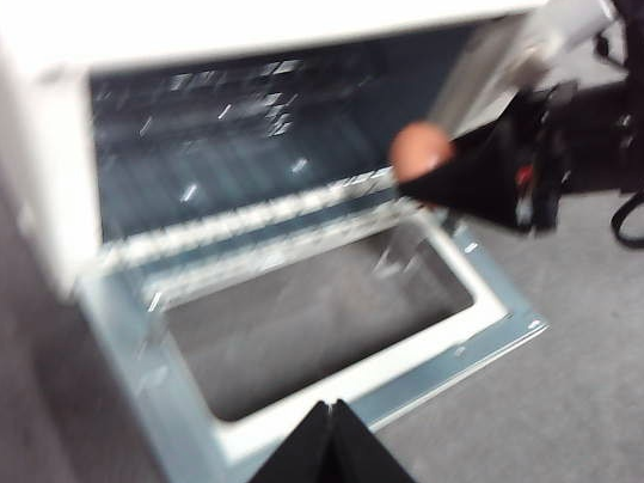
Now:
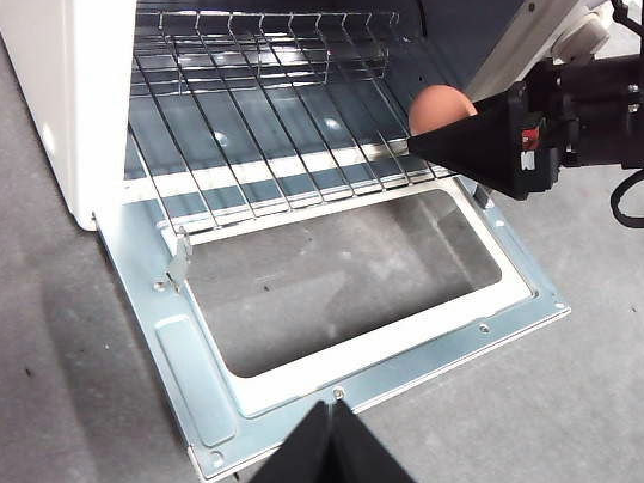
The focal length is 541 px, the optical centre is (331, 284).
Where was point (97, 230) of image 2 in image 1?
[81, 295]
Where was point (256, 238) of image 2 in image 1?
[232, 286]
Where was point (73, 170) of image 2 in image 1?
[51, 246]
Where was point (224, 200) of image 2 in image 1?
[197, 252]
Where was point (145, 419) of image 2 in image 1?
[137, 472]
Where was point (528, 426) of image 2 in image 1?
[514, 442]
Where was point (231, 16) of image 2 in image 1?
[193, 76]
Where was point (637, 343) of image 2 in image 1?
[620, 349]
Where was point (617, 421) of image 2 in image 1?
[603, 429]
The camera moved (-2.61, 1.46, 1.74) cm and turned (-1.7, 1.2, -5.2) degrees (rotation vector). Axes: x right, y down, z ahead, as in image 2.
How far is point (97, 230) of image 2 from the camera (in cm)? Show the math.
Same point in image 1: (81, 295)
Lens distortion: small
Without the rotation = (81, 295) rotated by (1.7, -1.2, 5.2) degrees = (68, 256)
Disparity in x = 68 − 97 = -29 px
Pixels from centre = 68 − 331 = -263 px
Depth = (focal length × move right − pixels from centre × move ahead) / disparity = (541 × (-2.61) − (-263) × 1.74) / (-29) = (-1412.01 − (-457.62)) / (-29) = -954.39 / (-29) = 32.9 cm
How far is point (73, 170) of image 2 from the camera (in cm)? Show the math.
Same point in image 1: (51, 246)
Lens distortion: small
Without the rotation = (51, 246) rotated by (1.7, -1.2, 5.2) degrees = (41, 203)
Disparity in y = 203 − 170 = 33 px
Pixels from centre = 203 − 284 = -81 px
Depth = (focal length × move down − pixels from centre × move ahead) / disparity = (541 × 1.46 − (-81) × 1.74) / 33 = (789.86 − (-140.94)) / 33 = 930.8 / 33 = 28.2 cm
